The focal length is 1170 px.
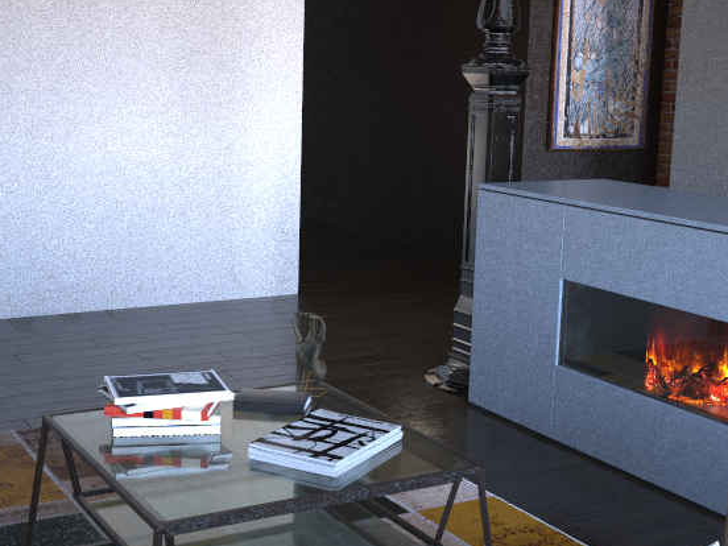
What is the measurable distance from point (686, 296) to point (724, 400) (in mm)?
318

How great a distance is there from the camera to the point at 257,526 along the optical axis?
107 inches

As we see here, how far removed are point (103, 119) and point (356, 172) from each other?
3.29 metres

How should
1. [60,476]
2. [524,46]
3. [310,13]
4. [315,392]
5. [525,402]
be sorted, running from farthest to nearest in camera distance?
1. [310,13]
2. [524,46]
3. [525,402]
4. [60,476]
5. [315,392]

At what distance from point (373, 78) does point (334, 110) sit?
63 centimetres

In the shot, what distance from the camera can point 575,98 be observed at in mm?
7116

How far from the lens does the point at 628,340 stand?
369 centimetres

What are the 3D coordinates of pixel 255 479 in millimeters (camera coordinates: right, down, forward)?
(-226, 428, 2429)

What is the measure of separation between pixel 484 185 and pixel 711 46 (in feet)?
8.61

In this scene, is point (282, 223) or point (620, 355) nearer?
point (620, 355)

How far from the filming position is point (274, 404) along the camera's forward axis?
288 centimetres

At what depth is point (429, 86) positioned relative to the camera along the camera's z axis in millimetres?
7849

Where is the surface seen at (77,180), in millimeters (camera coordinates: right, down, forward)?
(-1396, -453, 5668)

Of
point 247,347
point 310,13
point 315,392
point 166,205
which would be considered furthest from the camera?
point 310,13

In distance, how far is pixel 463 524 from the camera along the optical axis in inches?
128

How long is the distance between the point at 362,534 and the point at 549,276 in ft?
5.05

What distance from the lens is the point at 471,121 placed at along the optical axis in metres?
4.58

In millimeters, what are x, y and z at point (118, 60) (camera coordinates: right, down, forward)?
(-1199, -1039, 5673)

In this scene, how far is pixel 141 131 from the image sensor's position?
5.79m

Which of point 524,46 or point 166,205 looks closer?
point 166,205

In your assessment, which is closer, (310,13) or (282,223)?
(282,223)

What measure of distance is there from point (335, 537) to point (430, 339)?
2.82 meters

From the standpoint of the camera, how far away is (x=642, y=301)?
3619 mm
